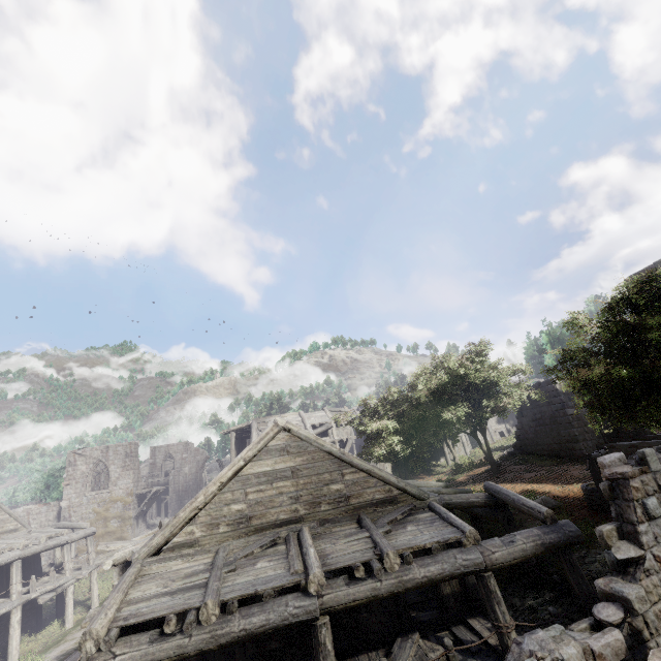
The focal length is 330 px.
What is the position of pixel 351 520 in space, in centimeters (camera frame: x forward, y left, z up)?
(997, -64, -572)

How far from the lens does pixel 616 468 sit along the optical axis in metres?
7.72

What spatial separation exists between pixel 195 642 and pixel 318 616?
250 centimetres

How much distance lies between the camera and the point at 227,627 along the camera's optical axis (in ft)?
22.4

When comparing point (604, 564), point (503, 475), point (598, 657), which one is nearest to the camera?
point (598, 657)

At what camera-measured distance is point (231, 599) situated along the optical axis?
7184 mm

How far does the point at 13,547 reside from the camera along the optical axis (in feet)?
58.2

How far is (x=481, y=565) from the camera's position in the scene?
8.03 m

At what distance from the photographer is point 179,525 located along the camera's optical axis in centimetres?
935

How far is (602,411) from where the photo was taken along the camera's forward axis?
11.7m

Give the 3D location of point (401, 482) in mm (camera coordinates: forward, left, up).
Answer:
(10641, -2278, -4905)

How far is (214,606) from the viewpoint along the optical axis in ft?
22.8

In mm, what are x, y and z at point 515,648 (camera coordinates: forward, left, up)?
(6020, -3377, -5784)

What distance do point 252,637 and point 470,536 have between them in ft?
18.2

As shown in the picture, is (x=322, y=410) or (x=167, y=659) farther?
(x=322, y=410)

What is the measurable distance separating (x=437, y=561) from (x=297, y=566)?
336 centimetres

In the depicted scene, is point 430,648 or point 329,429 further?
point 329,429

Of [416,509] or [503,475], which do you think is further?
[503,475]

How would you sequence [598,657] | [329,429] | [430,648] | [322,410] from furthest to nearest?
1. [322,410]
2. [329,429]
3. [430,648]
4. [598,657]

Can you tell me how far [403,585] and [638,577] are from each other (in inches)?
185

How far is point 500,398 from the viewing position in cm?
1972

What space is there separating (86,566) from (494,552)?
2719 cm

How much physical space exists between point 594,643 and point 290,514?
7153 mm
